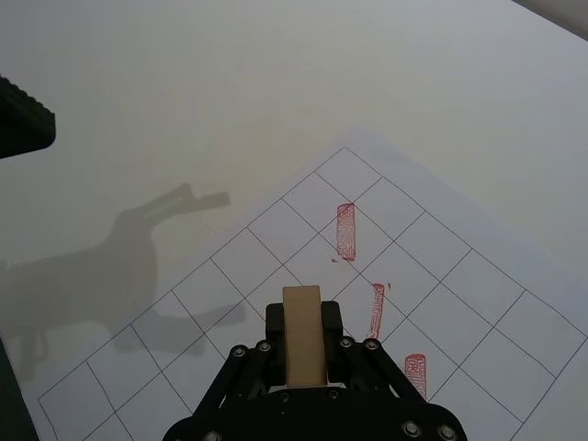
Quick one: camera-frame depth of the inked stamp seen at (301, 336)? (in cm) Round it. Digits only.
16

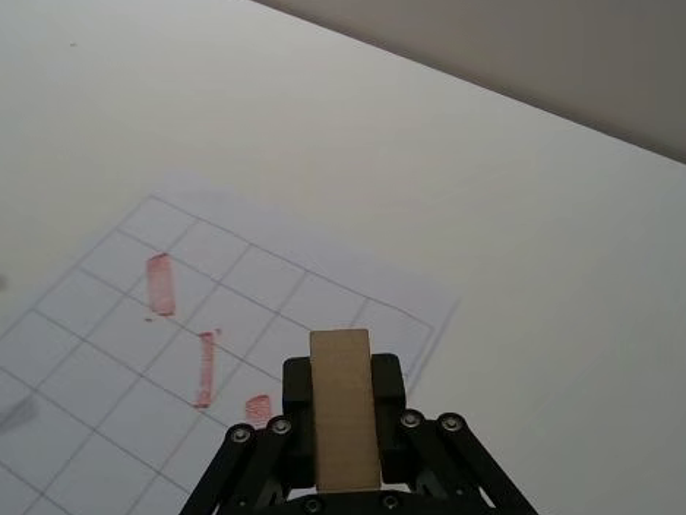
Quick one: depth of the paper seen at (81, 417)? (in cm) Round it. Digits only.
28

